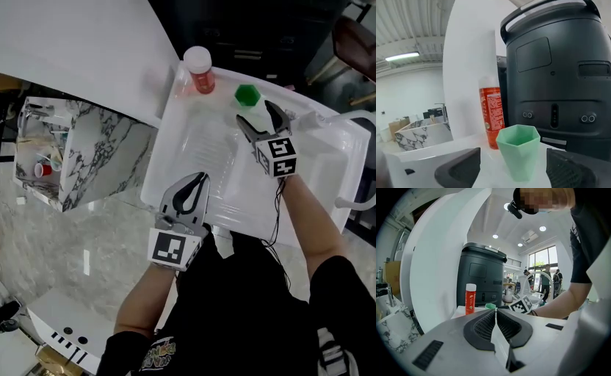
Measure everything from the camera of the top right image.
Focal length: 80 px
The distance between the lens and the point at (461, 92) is 332 mm.
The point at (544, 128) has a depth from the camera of 264 mm.
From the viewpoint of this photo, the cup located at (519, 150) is 80 mm away.
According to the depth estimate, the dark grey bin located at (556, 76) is 235 mm from the camera.
